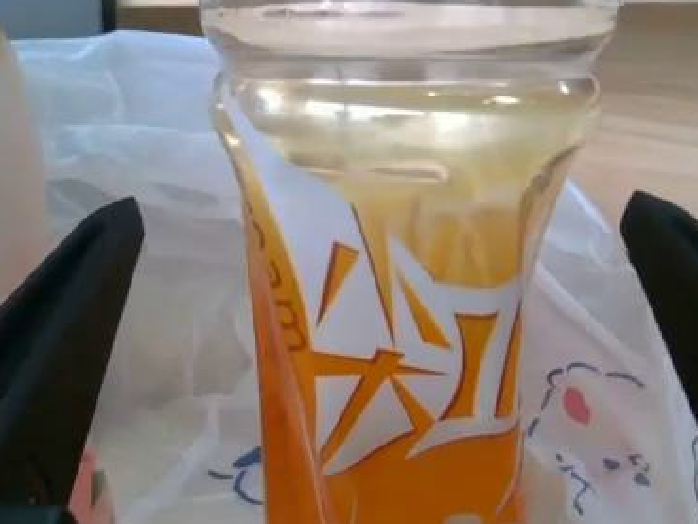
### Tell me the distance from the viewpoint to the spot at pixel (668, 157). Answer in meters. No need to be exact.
0.37

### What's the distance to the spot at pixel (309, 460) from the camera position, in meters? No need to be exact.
0.11

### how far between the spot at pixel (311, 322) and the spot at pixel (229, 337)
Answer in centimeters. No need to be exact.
19

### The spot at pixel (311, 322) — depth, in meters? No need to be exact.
0.09

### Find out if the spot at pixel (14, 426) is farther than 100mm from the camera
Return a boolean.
false

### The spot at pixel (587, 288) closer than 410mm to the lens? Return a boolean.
true

